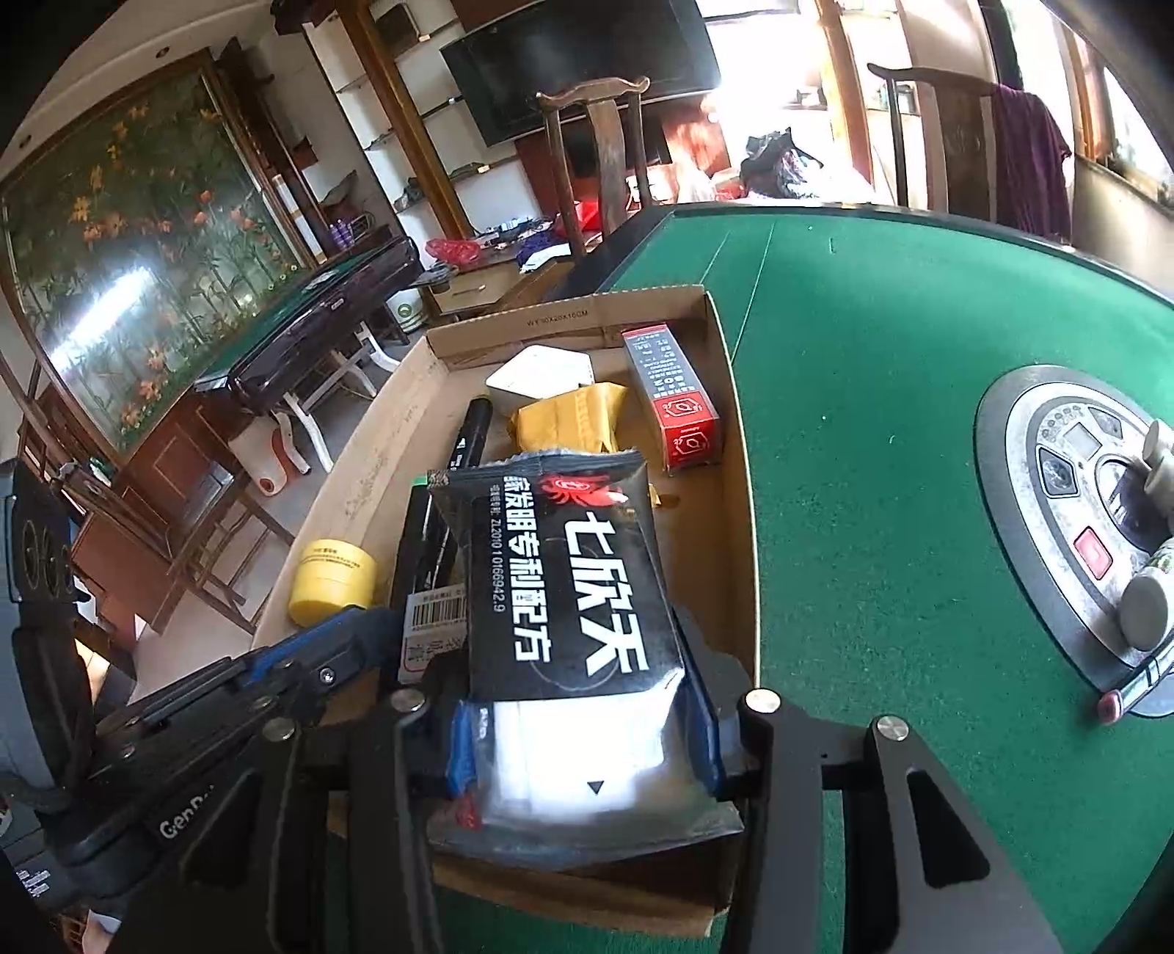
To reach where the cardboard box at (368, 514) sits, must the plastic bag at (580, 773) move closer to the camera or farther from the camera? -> farther
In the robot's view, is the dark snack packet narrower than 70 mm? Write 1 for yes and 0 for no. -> 1
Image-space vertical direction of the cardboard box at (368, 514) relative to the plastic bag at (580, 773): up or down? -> up
